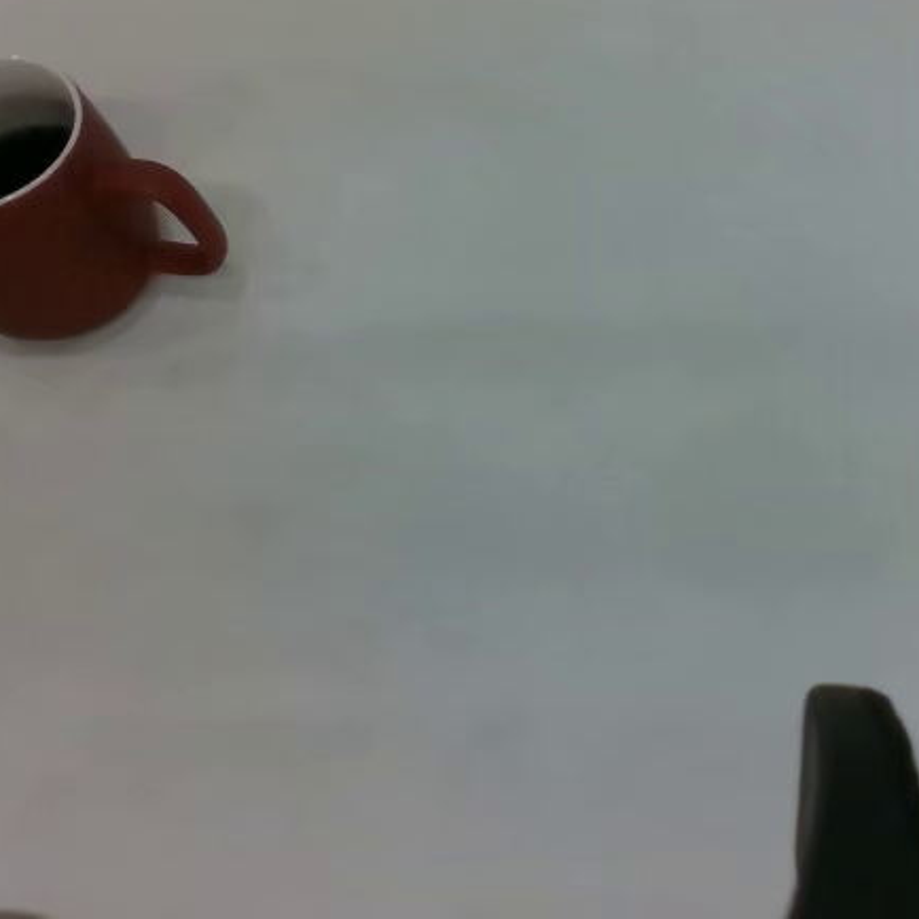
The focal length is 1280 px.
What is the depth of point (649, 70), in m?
0.647
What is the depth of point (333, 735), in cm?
48.4
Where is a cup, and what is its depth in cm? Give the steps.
Position in the image: (30, 223)
Opposite edges: (76, 85), (76, 335)
Size in pixels = 335 - 85 = 250 px
Actual size ≈ 10.8 cm
Distance = focal length · actual size / size in pixels = 1280 · 10.8 / 250 = 55.3 cm
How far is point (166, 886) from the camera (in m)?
0.457
